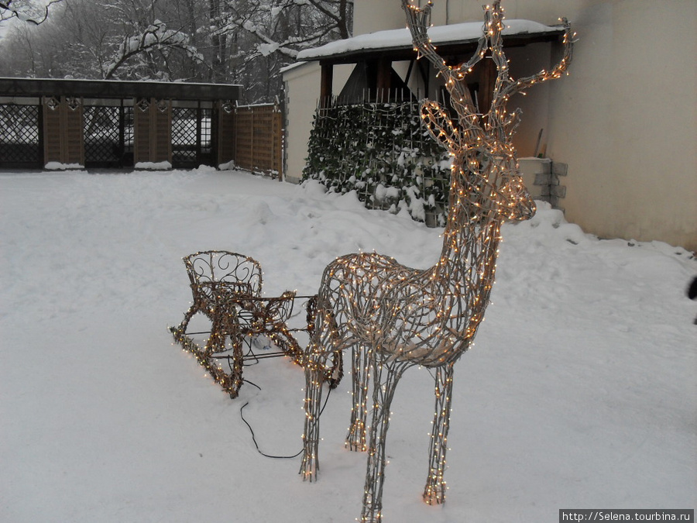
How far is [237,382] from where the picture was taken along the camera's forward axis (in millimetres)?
4797

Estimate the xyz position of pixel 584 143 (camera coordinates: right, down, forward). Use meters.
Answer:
(3.41, -1.70, 10.09)

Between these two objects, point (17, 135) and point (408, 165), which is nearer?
point (408, 165)

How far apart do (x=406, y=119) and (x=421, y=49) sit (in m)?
7.47

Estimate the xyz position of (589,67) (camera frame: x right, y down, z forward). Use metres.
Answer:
(3.45, -2.78, 9.96)

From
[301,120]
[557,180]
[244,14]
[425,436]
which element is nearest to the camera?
[425,436]

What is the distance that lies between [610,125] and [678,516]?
7.16m

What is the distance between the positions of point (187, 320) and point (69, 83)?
578 inches

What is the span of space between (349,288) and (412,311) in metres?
0.59

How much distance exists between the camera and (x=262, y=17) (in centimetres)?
2609

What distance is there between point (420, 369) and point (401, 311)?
7.54 ft

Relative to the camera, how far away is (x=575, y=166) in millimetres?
10188

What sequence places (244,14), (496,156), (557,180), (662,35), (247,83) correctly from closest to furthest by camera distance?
(496,156) → (662,35) → (557,180) → (244,14) → (247,83)

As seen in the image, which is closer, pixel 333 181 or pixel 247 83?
pixel 333 181

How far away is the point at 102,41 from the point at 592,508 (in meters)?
32.9

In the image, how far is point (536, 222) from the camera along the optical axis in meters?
9.55

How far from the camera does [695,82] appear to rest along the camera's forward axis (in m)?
8.52

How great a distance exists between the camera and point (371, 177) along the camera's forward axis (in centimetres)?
1103

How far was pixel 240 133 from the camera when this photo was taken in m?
19.8

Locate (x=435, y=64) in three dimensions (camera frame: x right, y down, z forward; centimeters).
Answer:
(42, -94, 333)

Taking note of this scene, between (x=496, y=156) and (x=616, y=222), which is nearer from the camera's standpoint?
(x=496, y=156)

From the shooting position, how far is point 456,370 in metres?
5.47

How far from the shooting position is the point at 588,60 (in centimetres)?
996
